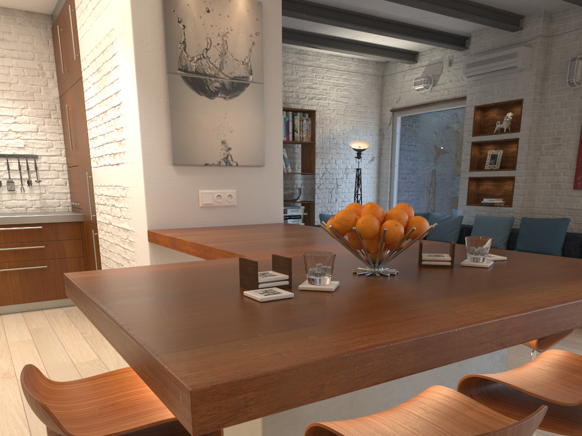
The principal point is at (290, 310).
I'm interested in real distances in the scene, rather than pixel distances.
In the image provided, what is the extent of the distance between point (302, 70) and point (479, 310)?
6912 millimetres

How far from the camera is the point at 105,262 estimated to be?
14.0ft

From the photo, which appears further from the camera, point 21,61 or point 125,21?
point 21,61

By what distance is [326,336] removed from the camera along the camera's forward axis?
93 cm

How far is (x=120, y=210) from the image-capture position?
3587 millimetres

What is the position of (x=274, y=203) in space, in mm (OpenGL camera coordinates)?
(-116, 763, -3536)

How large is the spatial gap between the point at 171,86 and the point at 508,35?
478cm

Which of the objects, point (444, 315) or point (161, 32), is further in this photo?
point (161, 32)

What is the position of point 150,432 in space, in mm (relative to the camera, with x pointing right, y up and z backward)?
(-352, -309, -1246)

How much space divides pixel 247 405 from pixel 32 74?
17.8 feet

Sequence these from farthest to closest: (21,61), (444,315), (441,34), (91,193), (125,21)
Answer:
(441,34) → (21,61) → (91,193) → (125,21) → (444,315)

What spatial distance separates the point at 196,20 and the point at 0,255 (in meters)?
2.90

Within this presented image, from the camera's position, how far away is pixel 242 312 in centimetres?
111

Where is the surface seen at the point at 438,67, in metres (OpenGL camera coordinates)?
(2.07, 3.42, -6.96)

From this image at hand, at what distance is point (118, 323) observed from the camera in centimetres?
103

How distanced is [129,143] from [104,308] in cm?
235

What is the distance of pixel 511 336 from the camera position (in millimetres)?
1088

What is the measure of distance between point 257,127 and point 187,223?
80cm

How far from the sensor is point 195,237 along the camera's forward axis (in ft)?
8.70

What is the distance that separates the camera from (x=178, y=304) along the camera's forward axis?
3.92ft

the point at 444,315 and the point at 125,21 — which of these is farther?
the point at 125,21

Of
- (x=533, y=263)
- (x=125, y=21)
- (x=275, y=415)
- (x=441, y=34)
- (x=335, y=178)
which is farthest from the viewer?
(x=335, y=178)

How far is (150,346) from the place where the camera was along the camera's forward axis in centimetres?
89
